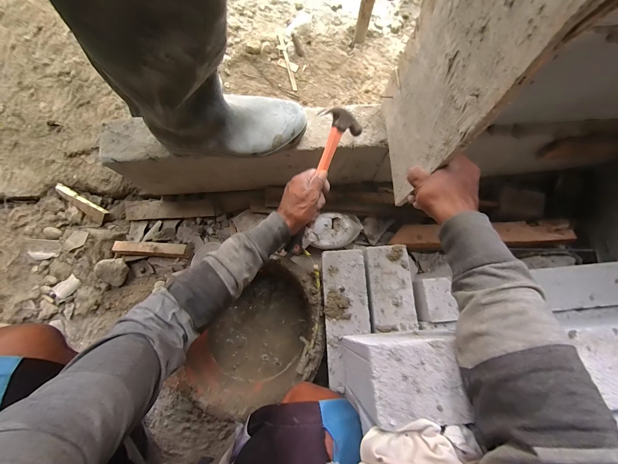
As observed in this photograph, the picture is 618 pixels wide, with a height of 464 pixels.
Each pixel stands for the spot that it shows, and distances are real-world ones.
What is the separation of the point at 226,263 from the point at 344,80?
2.552ft

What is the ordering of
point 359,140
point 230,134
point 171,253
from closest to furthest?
point 230,134, point 359,140, point 171,253

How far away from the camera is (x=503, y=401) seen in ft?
0.69

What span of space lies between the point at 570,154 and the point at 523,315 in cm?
58.9

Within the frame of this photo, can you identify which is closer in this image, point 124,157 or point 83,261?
point 124,157

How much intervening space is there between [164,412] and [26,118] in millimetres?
959

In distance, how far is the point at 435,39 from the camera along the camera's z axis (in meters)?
0.34

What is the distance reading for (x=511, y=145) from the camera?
0.58m

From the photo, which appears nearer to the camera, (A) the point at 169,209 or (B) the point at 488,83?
(B) the point at 488,83

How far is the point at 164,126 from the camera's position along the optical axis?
43.1cm

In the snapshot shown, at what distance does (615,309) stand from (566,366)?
45.9 cm

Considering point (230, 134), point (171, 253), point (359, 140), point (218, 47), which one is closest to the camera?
point (218, 47)

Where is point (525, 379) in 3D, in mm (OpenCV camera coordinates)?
(165, 112, 203)

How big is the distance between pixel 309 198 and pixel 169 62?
25.1 centimetres

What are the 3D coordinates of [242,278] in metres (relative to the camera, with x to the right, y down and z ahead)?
(-0.102, 0.071, 0.407)

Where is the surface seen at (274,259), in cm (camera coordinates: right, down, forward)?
(-6.7, 5.3, 51.1)

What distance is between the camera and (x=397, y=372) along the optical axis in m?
0.26

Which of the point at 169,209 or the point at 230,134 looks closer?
the point at 230,134

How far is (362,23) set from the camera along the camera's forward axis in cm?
85.7

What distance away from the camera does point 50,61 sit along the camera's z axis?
2.947 feet

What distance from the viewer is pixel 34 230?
729mm

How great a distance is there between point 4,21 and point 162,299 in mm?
1341

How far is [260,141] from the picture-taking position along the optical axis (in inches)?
19.65
